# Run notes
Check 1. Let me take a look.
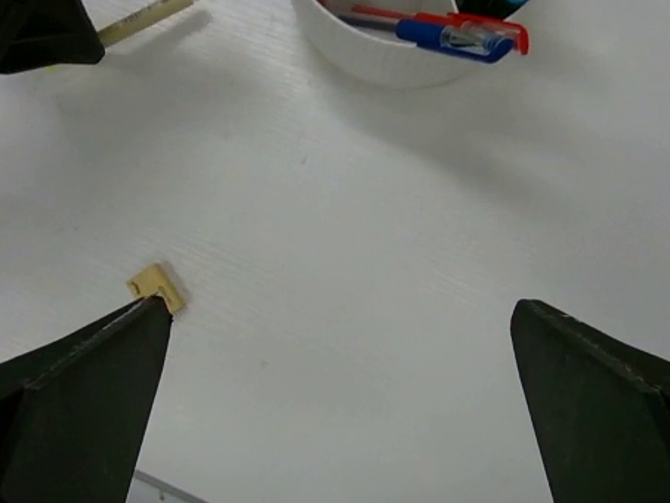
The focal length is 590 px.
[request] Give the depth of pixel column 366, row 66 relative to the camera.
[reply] ~12.7in
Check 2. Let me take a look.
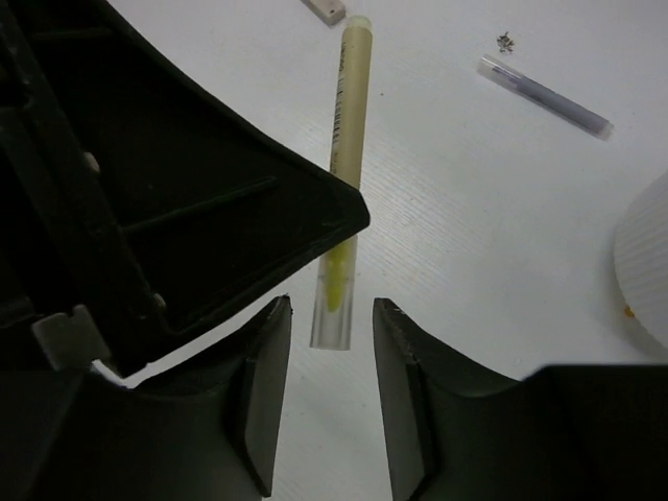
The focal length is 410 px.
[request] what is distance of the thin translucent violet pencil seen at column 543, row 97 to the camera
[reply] ~13.2in
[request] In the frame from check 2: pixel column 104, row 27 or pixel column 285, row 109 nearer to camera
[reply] pixel column 104, row 27
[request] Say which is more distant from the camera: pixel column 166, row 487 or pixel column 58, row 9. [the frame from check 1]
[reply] pixel column 166, row 487
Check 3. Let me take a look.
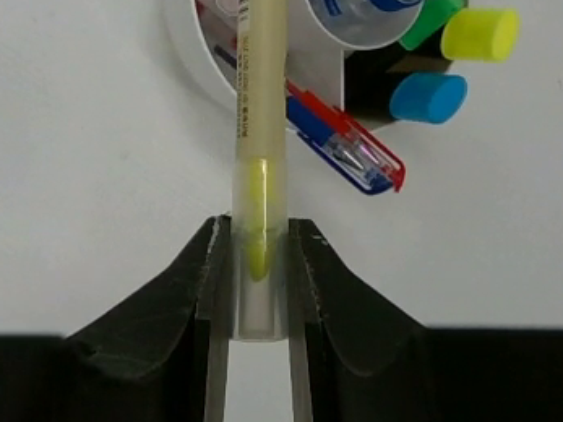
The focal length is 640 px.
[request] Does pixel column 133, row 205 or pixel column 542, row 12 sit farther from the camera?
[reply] pixel column 542, row 12
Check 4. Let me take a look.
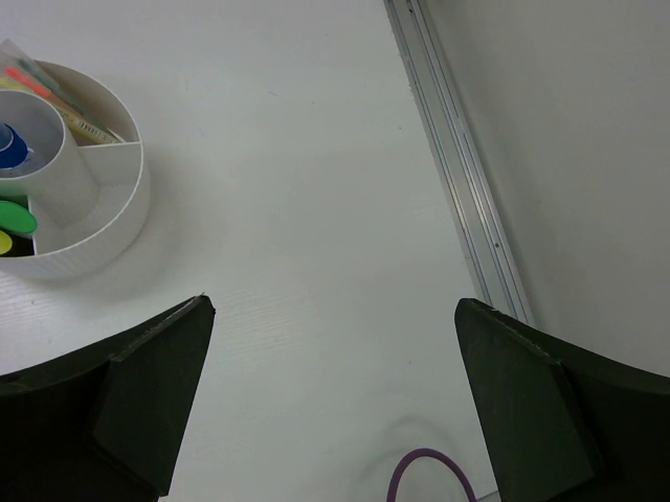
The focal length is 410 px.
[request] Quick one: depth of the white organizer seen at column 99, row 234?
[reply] ~10.9in
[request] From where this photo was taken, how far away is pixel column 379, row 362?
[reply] ~15.9in
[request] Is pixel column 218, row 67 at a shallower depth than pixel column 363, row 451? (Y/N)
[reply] N
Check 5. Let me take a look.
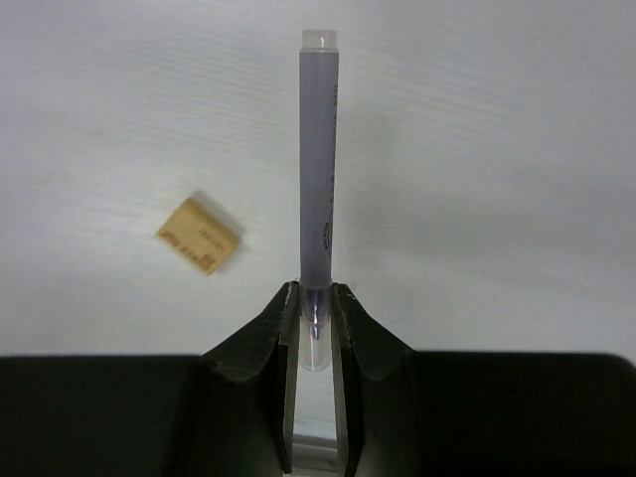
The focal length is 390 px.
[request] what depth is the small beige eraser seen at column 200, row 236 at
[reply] ~7.0in
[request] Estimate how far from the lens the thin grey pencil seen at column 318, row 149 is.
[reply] ~4.8in
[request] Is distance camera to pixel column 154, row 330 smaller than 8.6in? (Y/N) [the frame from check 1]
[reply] Y
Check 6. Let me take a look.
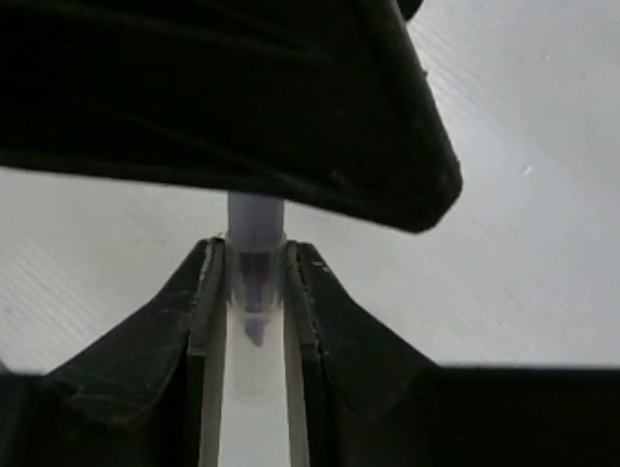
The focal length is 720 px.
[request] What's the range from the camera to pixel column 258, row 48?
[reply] ~3.7in
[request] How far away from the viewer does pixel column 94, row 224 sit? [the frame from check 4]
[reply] ~13.3in
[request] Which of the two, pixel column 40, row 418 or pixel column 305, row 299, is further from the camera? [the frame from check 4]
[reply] pixel column 305, row 299
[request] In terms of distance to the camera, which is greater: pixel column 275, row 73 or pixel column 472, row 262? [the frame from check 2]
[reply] pixel column 275, row 73
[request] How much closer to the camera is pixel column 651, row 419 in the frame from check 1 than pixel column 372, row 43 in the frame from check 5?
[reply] 3.1in
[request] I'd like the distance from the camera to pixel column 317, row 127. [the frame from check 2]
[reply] ~14.3in
